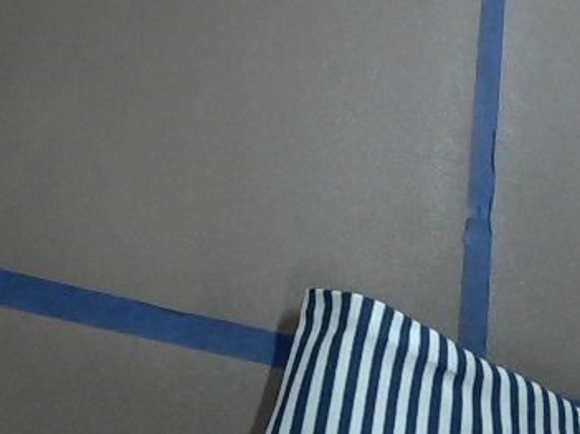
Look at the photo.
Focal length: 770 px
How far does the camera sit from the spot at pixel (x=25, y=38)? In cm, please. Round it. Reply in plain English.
The spot at pixel (x=25, y=38) sits 25 centimetres from the camera.

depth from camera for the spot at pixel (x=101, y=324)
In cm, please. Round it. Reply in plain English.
The camera is separated from the spot at pixel (x=101, y=324) by 22 centimetres.

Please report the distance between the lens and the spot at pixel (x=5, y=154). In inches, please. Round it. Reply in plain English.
The spot at pixel (x=5, y=154) is at a depth of 9 inches.

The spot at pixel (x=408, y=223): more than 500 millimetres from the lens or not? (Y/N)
N

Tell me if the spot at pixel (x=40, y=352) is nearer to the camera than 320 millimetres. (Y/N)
Y

